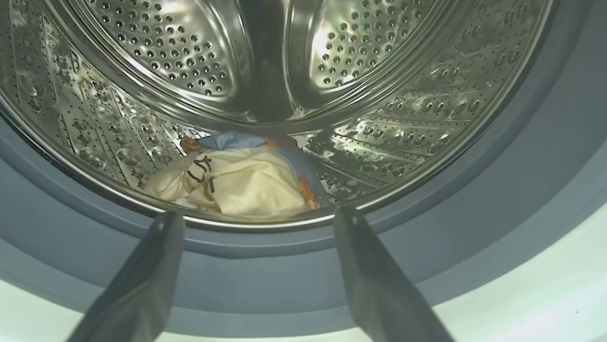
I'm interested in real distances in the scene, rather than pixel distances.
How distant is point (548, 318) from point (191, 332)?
0.196 m

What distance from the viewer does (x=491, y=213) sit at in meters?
0.192

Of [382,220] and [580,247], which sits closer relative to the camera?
[580,247]

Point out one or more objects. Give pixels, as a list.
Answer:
- cream garment (239, 182)
- steel drum (144, 32)

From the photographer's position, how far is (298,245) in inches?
10.12

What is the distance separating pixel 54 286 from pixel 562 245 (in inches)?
9.61

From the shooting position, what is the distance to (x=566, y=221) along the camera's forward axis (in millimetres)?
168

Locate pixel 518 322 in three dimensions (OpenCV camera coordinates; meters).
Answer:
(0.119, 0.084, 0.231)

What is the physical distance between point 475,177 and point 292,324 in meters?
0.126

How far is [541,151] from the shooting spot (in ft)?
0.563

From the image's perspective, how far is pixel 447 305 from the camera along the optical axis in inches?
8.52

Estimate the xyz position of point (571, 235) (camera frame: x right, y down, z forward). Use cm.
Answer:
(11.7, 2.8, 18.0)

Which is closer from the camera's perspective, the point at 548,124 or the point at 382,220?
the point at 548,124

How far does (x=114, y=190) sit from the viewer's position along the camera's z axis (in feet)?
0.834

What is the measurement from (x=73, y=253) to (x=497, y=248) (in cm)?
21.8

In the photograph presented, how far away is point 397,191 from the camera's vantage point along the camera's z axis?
0.248 meters

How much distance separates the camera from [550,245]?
0.588ft
